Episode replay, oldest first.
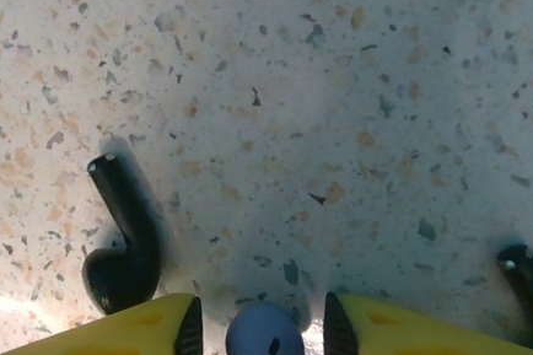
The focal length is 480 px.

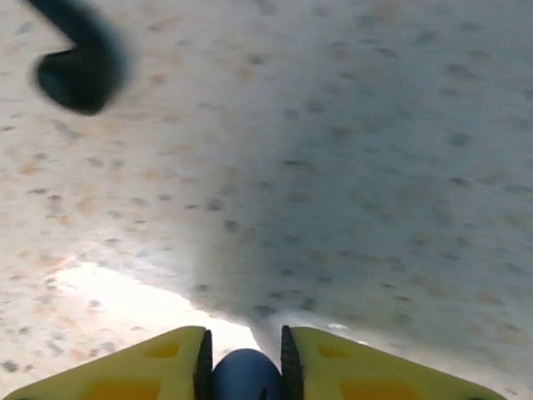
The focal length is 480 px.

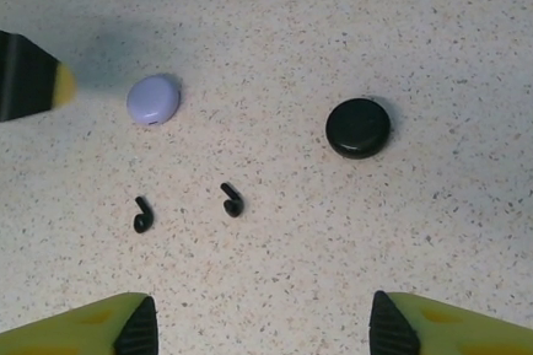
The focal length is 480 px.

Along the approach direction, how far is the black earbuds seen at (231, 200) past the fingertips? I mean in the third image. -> 10 in
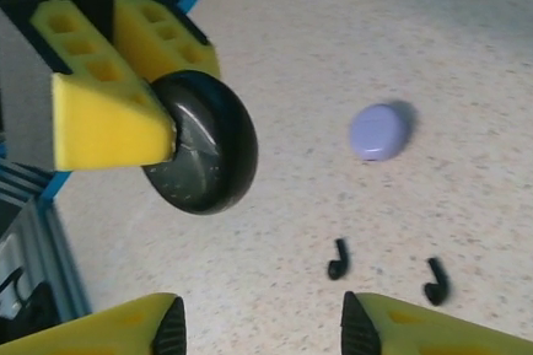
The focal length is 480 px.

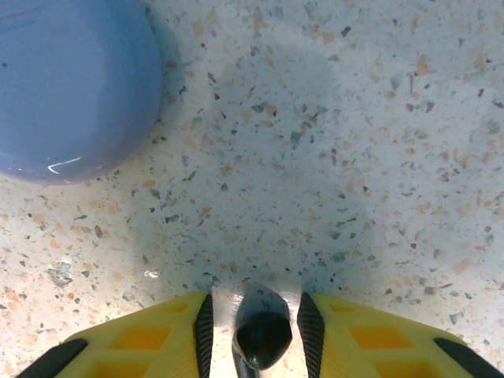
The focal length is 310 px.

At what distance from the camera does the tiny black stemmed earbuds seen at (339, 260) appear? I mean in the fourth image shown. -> 15 in
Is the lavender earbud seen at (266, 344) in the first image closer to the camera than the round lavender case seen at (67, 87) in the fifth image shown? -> no
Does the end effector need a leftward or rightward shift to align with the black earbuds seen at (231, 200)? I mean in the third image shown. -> left
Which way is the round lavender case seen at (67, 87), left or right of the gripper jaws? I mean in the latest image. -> left
